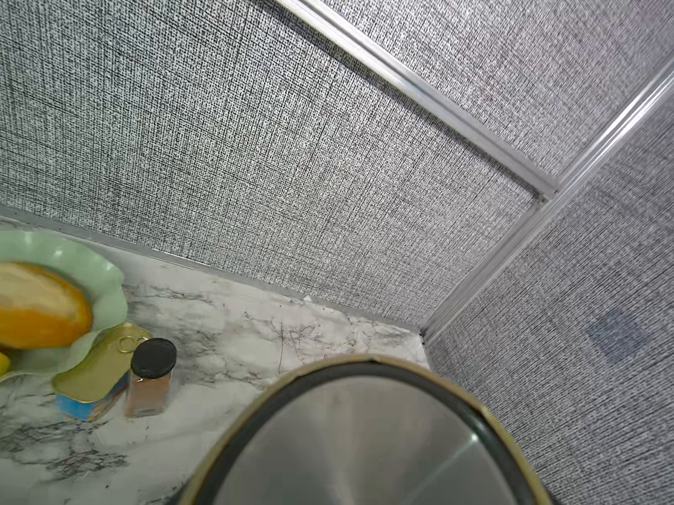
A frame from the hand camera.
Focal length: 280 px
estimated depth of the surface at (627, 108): 487 millimetres
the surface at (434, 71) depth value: 455 millimetres
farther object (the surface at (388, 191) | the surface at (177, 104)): The surface at (388, 191)
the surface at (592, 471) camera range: 402 millimetres
